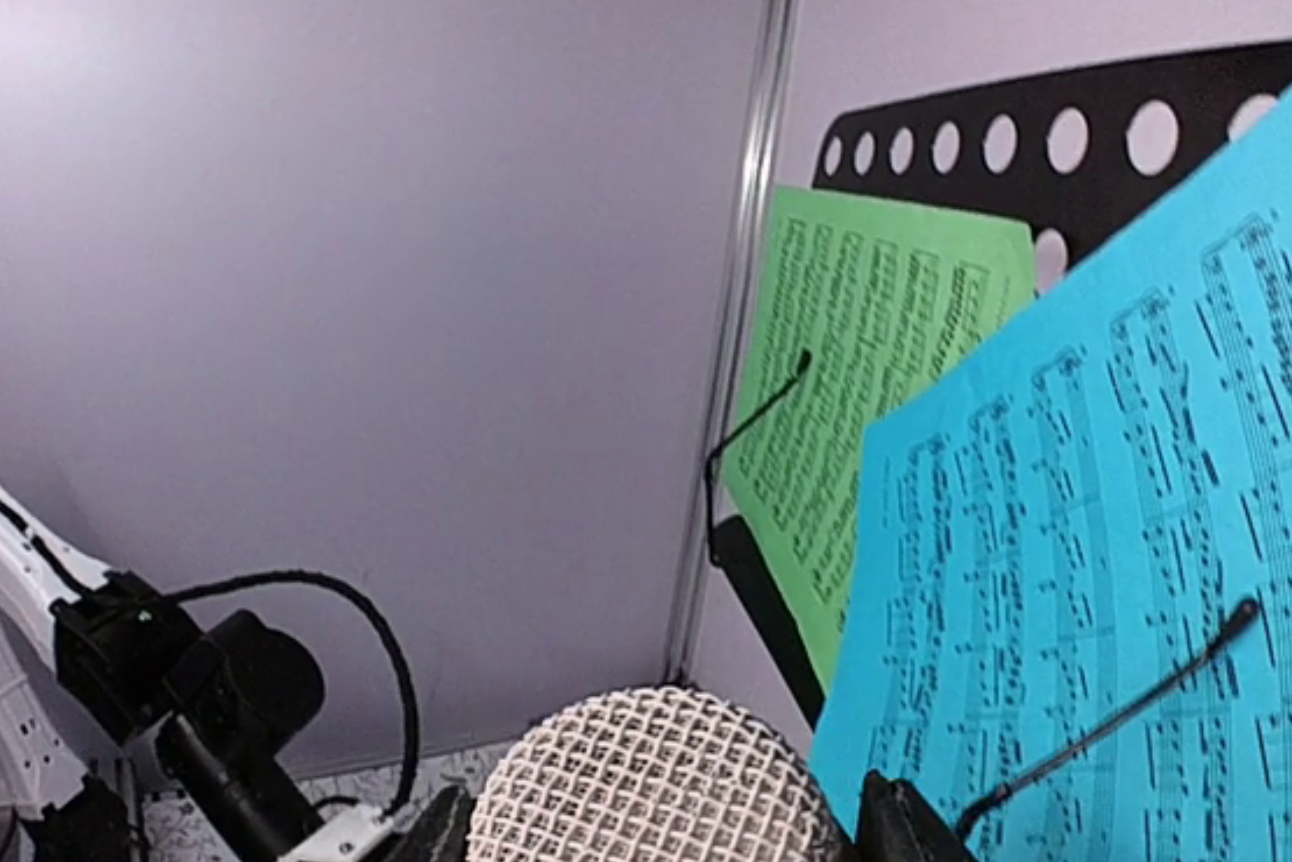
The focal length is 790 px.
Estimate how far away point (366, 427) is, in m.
0.764
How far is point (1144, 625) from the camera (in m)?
0.179
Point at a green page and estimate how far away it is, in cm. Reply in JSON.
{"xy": [878, 285], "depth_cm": 36.6}
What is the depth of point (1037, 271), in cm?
24.8
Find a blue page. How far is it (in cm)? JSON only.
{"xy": [1172, 446], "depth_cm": 17.9}
